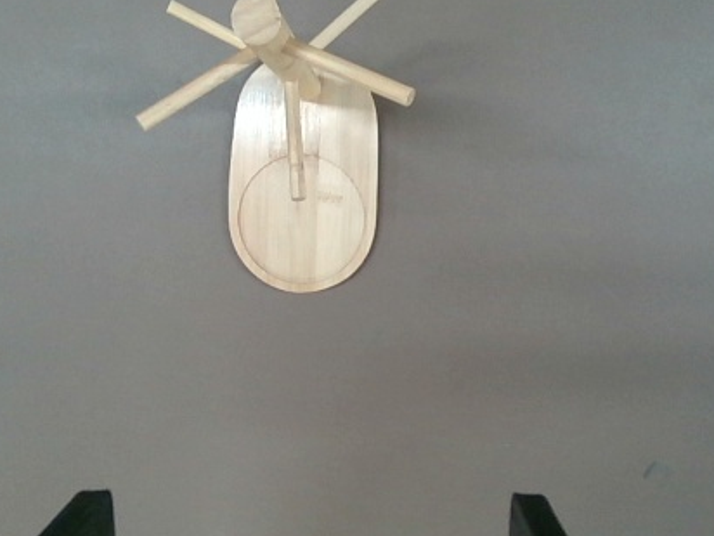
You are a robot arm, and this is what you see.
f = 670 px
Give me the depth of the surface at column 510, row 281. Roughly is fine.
64 cm

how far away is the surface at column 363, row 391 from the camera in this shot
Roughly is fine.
66 cm

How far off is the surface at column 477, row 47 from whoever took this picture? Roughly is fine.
61 cm

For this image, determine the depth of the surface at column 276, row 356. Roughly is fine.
66 cm

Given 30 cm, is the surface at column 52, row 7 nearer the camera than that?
no

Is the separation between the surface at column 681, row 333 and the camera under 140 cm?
yes

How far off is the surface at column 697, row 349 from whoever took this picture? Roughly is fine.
65 cm

